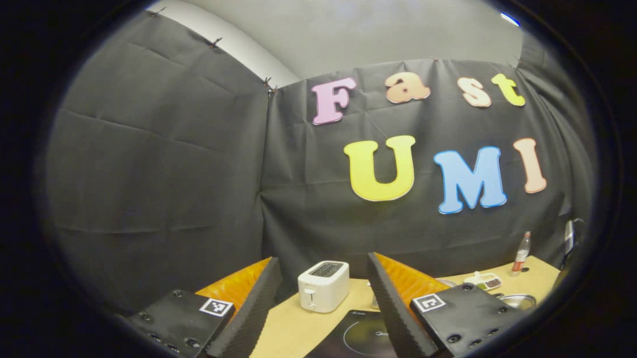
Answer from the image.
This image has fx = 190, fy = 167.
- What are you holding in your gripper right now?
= I'm not holding anything; my gripper is open and empty.
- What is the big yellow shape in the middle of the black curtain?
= A letter U
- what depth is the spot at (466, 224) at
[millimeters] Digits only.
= 640
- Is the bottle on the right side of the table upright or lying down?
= The bottle is standing upright.
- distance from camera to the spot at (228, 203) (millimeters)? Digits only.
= 853
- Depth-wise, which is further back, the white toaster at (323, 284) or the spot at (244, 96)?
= spot at (244, 96)
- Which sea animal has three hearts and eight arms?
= An octopus
